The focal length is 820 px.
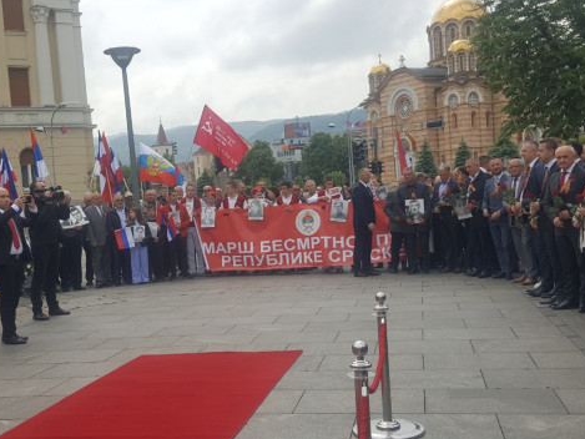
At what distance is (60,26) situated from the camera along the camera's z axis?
48574 mm

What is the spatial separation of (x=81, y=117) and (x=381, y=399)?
1817 inches

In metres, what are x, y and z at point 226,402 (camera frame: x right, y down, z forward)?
(-0.53, 1.46, 6.57)

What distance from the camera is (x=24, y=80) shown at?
48672mm

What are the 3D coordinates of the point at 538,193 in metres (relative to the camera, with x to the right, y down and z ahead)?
(3.45, -0.36, 11.73)

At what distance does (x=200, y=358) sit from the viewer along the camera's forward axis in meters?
8.51

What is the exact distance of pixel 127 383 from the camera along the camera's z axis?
7.49 m

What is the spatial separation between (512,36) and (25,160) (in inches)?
1192

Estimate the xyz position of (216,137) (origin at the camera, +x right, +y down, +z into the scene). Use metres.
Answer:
(-1.72, -1.84, 18.49)

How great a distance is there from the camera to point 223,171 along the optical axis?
2053 cm

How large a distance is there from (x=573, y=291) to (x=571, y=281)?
0.13 metres

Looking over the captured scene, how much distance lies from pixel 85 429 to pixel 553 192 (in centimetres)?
691

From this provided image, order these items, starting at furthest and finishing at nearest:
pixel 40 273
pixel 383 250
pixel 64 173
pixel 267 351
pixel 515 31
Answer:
pixel 64 173, pixel 515 31, pixel 383 250, pixel 40 273, pixel 267 351

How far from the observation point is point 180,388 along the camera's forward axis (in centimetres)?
715

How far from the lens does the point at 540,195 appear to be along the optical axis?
38.3ft

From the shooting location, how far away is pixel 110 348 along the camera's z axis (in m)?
9.48

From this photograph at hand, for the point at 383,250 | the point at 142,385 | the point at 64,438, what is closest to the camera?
the point at 64,438

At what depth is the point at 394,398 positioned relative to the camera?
652 centimetres

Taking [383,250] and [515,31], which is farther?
[515,31]

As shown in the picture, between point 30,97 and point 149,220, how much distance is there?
3459 centimetres

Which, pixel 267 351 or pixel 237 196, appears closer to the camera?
pixel 267 351

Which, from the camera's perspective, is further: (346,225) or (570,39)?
(570,39)

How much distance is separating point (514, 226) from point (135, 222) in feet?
25.9
